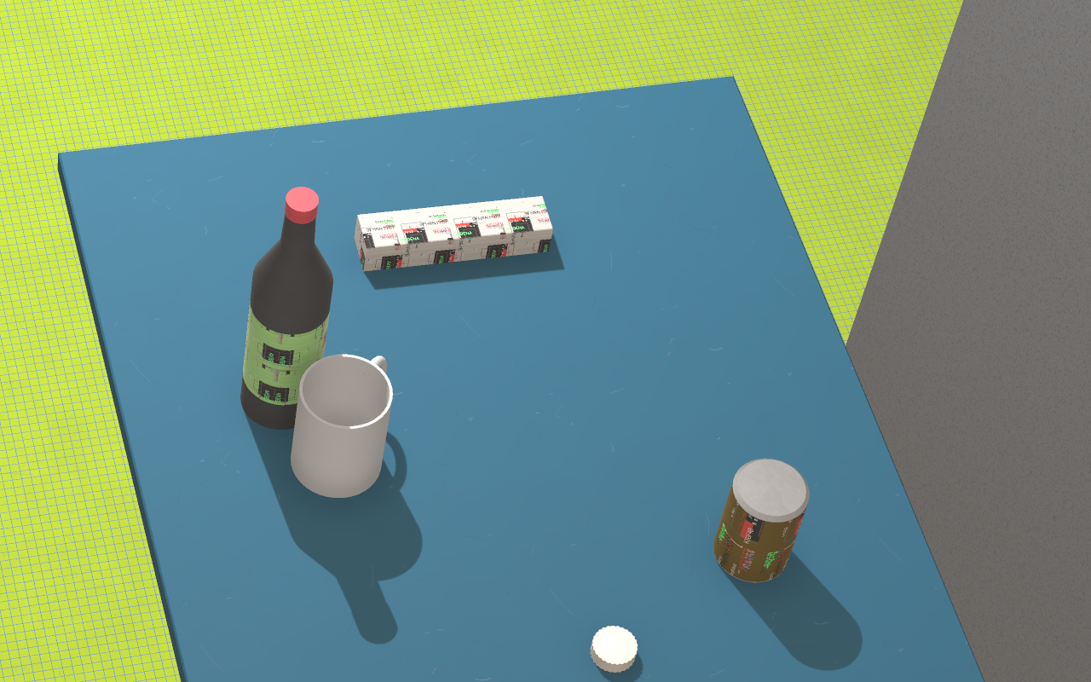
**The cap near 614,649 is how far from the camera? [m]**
2.95

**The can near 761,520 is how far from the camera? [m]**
2.95

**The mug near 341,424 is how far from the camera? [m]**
3.08

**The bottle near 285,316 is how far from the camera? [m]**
2.93

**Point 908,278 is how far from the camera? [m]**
3.73

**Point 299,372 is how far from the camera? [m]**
3.00

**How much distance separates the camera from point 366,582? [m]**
2.97

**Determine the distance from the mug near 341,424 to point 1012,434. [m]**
0.84

